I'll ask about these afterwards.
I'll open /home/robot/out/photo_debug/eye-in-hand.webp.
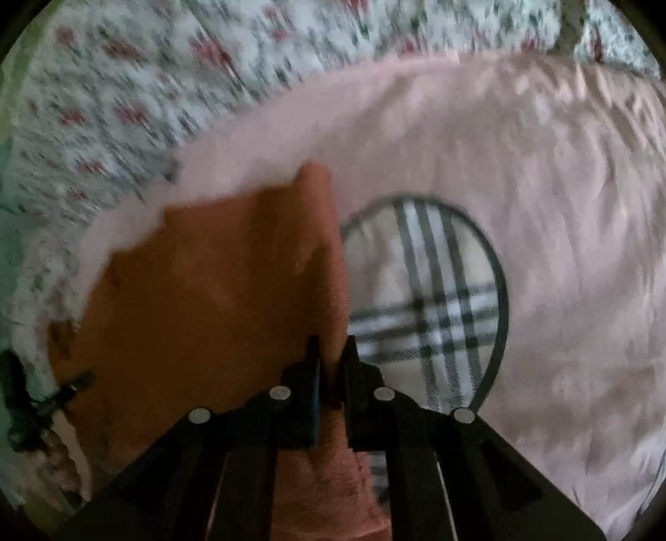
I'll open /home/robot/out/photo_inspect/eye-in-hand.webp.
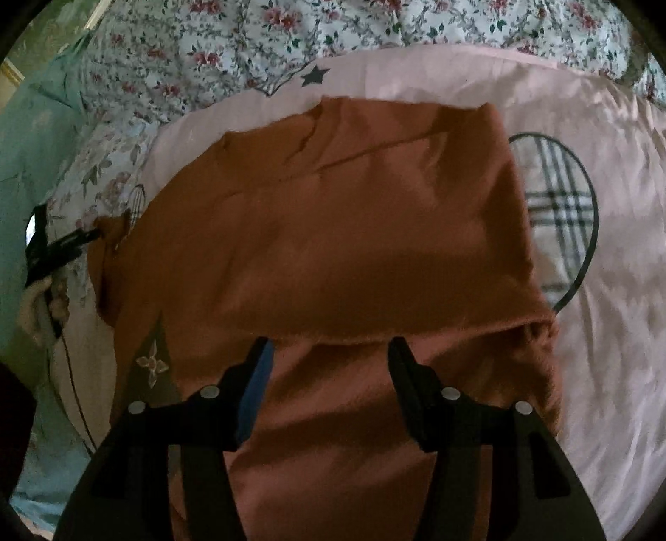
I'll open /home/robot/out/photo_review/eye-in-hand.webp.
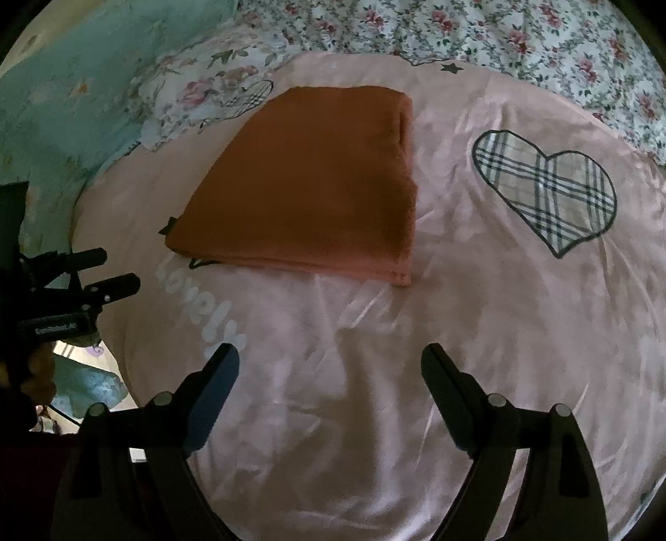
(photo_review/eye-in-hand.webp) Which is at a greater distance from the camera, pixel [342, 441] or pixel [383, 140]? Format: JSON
{"value": "pixel [383, 140]"}
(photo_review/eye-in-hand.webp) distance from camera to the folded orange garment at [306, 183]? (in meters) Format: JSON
{"value_m": 0.224}
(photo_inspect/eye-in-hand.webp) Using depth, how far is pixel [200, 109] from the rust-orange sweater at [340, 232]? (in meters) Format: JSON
{"value_m": 0.406}
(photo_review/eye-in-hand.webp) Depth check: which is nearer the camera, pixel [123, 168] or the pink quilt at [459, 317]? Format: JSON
{"value": "pink quilt at [459, 317]"}
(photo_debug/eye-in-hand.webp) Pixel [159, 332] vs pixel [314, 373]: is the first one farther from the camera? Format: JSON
{"value": true}
